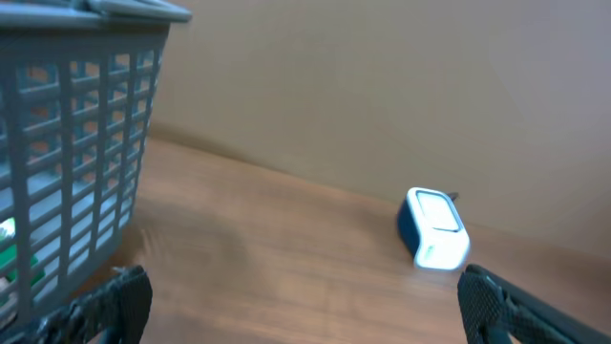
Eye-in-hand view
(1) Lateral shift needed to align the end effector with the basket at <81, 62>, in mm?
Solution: 142 mm left.
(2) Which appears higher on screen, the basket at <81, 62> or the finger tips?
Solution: The basket at <81, 62>.
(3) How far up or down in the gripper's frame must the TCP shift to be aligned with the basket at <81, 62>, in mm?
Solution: 49 mm up.
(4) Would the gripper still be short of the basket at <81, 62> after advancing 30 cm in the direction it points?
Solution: No.
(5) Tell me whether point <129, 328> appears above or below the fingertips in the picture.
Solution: Below.
